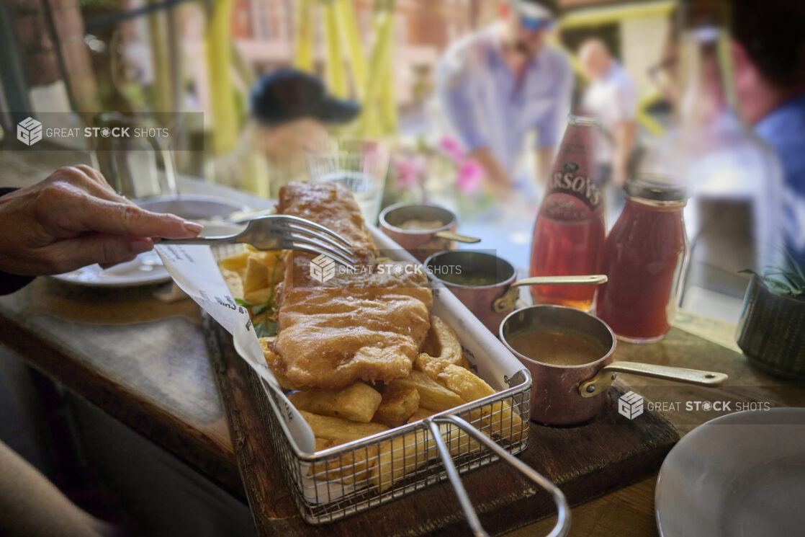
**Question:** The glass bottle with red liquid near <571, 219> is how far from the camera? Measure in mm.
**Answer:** 566

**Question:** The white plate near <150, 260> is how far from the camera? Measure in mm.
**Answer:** 690

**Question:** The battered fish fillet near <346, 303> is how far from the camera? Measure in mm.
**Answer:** 468

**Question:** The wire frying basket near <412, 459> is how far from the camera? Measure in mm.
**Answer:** 385

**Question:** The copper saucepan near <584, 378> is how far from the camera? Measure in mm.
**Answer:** 427

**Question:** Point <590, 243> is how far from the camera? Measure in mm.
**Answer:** 572

